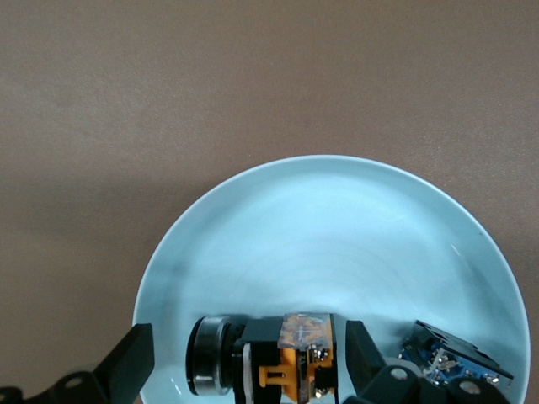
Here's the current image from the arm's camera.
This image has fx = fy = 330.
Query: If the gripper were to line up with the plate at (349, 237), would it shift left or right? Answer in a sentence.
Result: Relative to the gripper, the plate is on the right.
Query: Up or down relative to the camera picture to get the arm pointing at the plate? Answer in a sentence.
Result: From the wrist cam's viewpoint, getting the tool on the plate means going up.
